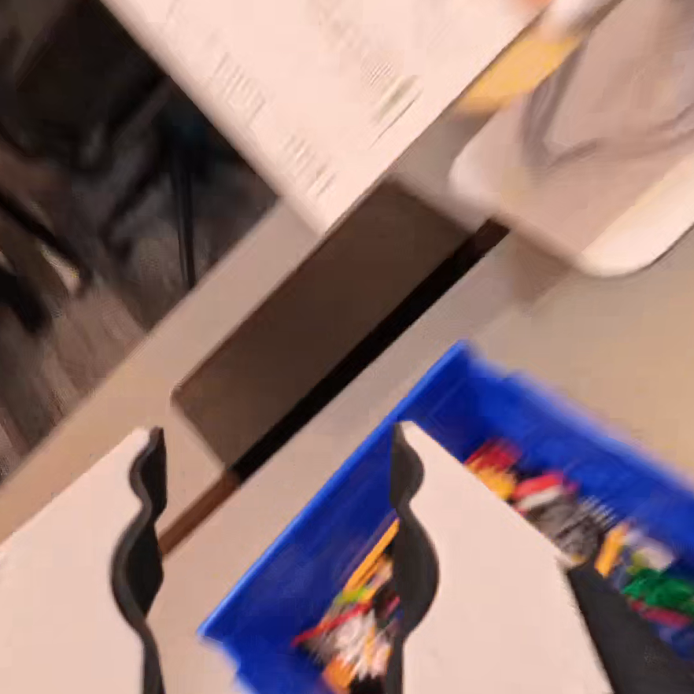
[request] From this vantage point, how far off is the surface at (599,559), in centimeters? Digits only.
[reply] 34.1
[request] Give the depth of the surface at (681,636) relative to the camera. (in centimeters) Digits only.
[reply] 31.8
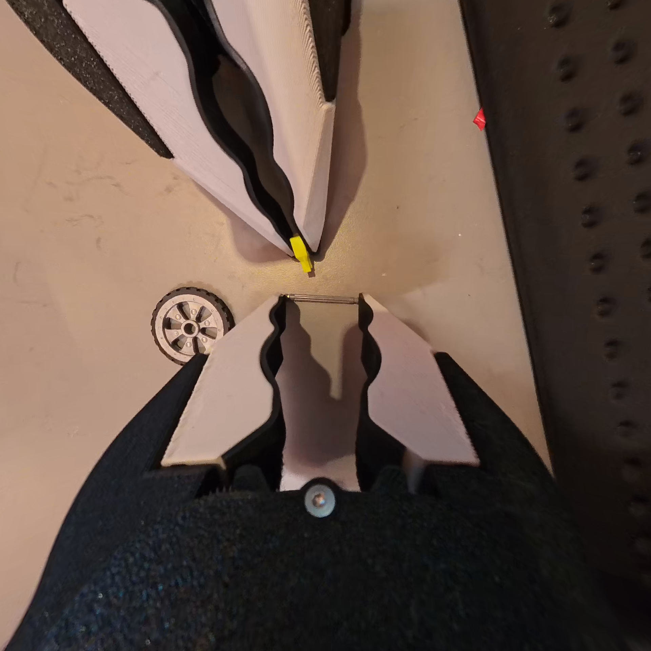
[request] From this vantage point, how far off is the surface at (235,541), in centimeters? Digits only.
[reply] 4.6
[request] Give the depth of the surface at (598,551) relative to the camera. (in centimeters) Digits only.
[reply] 15.2
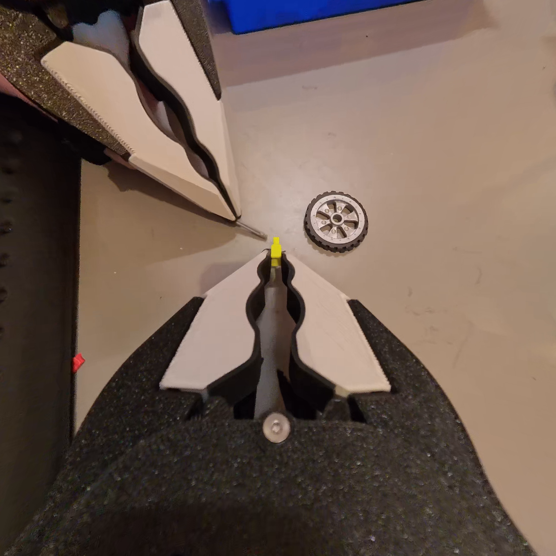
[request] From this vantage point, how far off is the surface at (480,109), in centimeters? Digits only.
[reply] 20.3
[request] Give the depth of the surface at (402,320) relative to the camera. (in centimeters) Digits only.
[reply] 15.4
